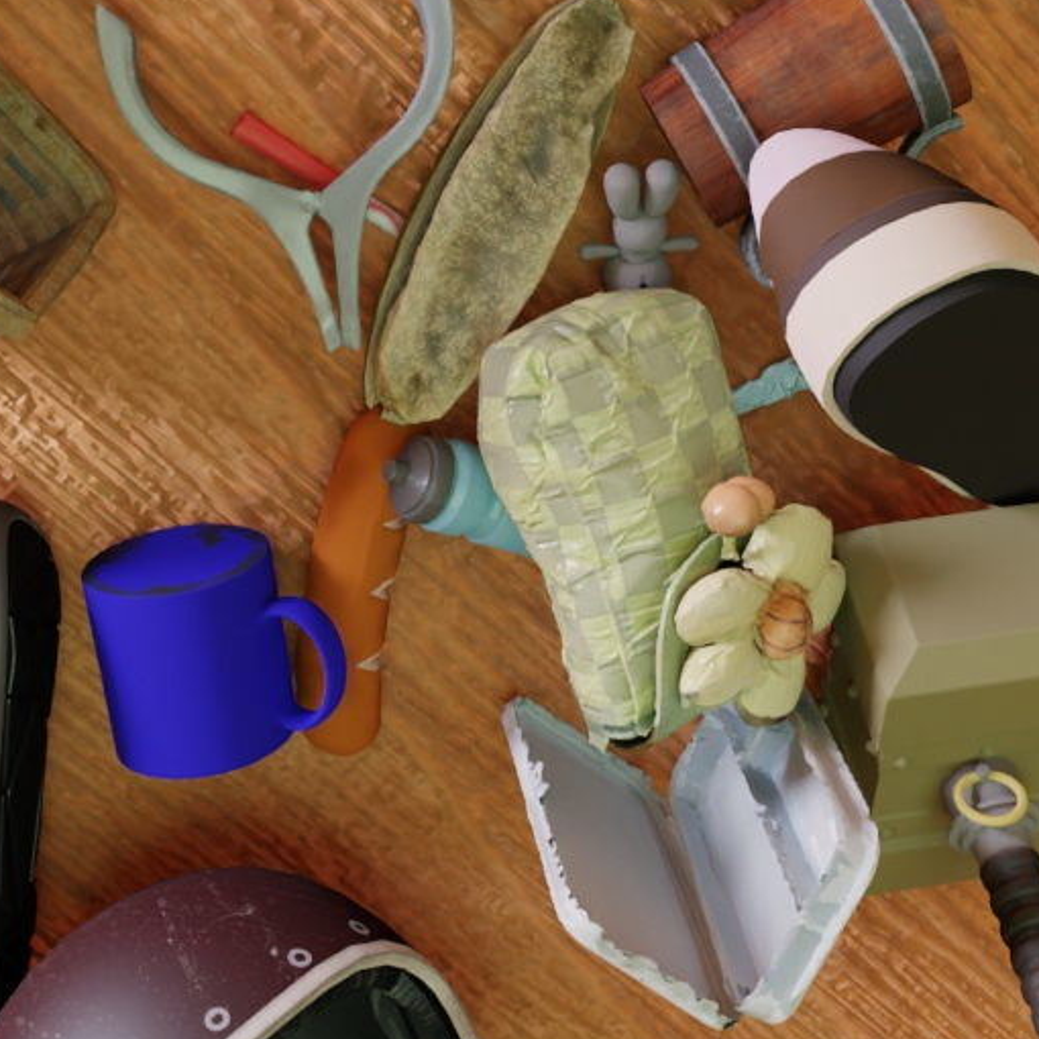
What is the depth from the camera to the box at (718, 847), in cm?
77.8
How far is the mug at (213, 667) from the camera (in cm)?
79.2
